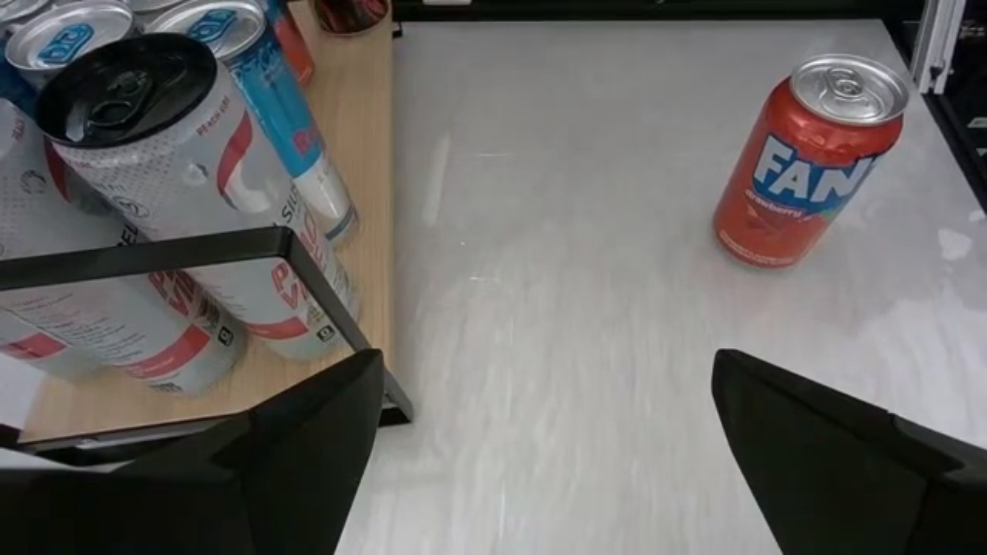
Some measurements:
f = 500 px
In a mirror-image copy of the picture, is the silver-topped can seen at 87,23 farther left than the red can seen at 827,128?
no

To push the red can seen at 827,128 off the nearer of the photo's left and right edges, which side of it do I poke, left or right?
left

In a 1x2 grid whose cells are indexed by increasing x, which cell contains the silver-topped can seen at 87,23, column 1 or column 0?
column 0

